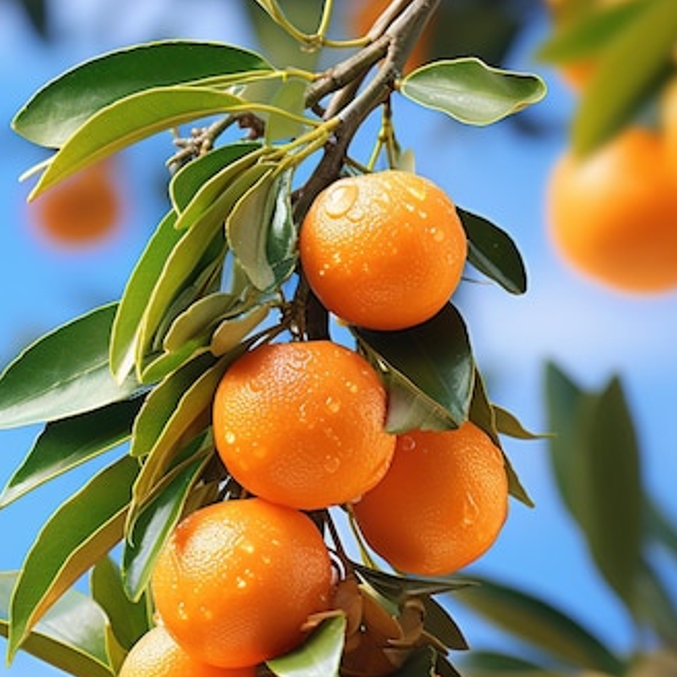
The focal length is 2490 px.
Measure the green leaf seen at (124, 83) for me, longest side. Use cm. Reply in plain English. It's about 8.9 centimetres long.
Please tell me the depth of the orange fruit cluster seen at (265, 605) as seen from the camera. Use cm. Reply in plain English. 81.0 centimetres.
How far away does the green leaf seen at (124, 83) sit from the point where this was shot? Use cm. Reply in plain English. Around 86.2 centimetres.
